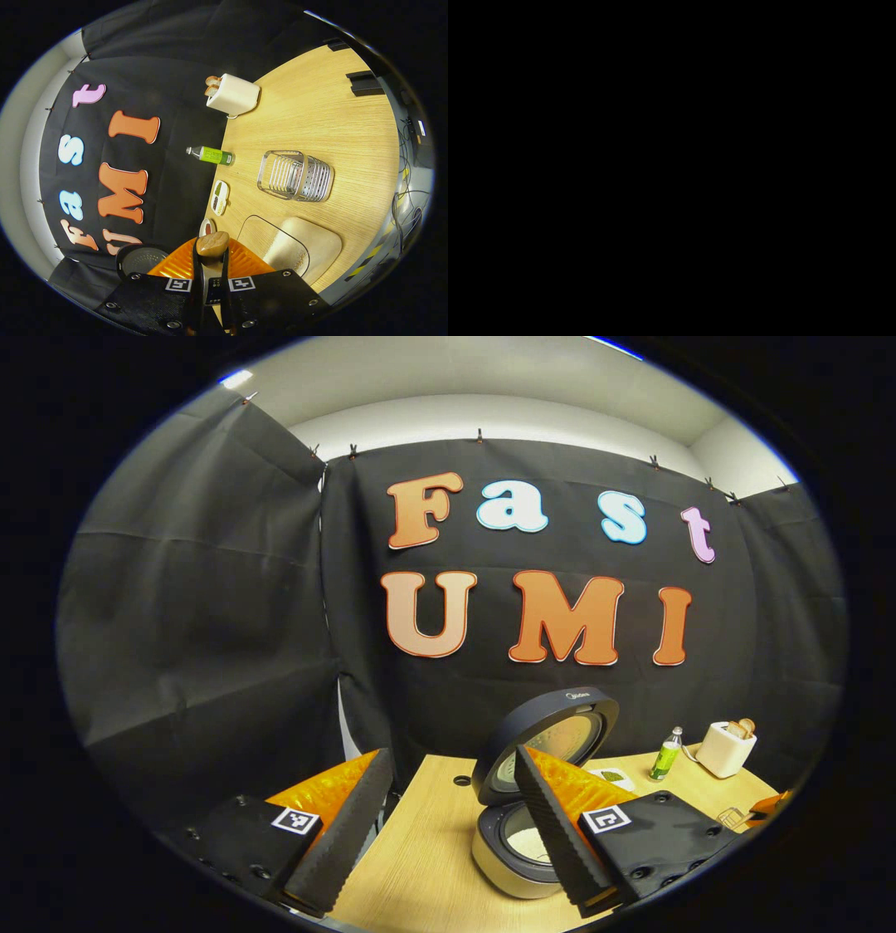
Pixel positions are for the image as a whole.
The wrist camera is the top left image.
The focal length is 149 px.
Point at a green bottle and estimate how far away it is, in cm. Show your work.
Pixel: (212, 155)
Endpoints: (186, 149), (232, 160)
Span in the image = √((232 − 186)² + (160 − 149)²) = 47 px
Physical span ≈ 19.1 cm
Depth = focal length × physical span ÷ span in the image = 149 × 19.1 ÷ 47 = 60.6 cm
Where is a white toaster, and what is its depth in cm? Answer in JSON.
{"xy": [232, 95], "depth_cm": 43.7}
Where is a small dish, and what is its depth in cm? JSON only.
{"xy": [207, 227], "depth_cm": 73.7}
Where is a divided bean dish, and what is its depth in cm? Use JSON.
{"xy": [220, 198], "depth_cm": 66.9}
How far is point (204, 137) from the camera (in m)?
0.827
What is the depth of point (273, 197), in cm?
35.2
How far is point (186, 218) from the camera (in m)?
0.883
